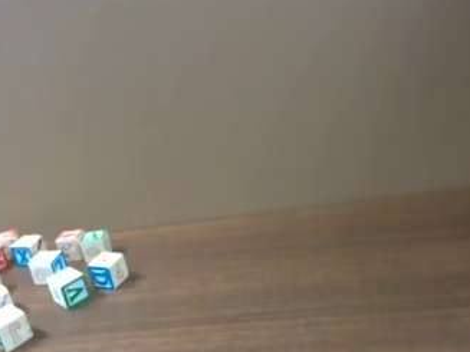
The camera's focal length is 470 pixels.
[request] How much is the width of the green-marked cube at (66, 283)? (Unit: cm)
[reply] 3.8 centimeters
